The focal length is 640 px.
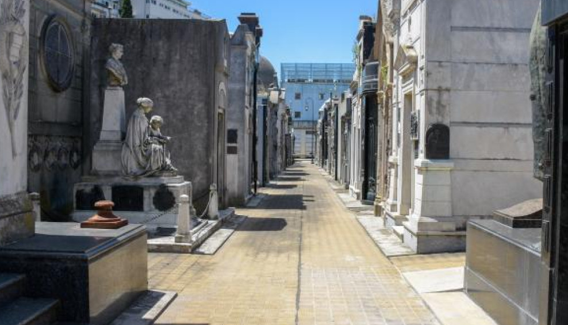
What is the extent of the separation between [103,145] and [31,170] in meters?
1.39

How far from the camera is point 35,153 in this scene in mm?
12090

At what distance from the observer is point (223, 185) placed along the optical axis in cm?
1760

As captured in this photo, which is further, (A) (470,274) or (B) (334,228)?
(B) (334,228)

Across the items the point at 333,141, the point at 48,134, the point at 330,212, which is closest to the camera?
the point at 48,134

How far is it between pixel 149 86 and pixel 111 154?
330 cm

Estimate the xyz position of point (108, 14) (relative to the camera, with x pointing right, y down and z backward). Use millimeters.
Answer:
(-8675, -7360, -31863)

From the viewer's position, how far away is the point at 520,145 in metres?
10.5

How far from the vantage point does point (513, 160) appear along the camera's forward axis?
411 inches

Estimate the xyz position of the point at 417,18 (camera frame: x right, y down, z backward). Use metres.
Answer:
(2.43, -2.62, -11.45)

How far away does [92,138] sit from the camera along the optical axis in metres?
14.8

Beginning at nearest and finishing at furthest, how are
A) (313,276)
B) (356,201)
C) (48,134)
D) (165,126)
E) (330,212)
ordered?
(313,276), (48,134), (165,126), (330,212), (356,201)

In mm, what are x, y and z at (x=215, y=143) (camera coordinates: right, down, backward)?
(-1694, -473, -15932)

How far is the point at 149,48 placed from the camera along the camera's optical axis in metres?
15.3

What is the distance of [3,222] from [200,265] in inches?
178

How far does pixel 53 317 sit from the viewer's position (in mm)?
5144

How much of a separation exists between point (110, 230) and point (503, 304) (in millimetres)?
4009

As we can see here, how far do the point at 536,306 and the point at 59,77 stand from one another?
1082 cm

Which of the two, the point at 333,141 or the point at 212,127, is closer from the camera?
the point at 212,127

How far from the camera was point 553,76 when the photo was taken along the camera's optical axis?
15.8 feet

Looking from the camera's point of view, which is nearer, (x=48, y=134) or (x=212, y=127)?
(x=48, y=134)

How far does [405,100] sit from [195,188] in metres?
5.58

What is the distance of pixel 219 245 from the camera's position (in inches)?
457
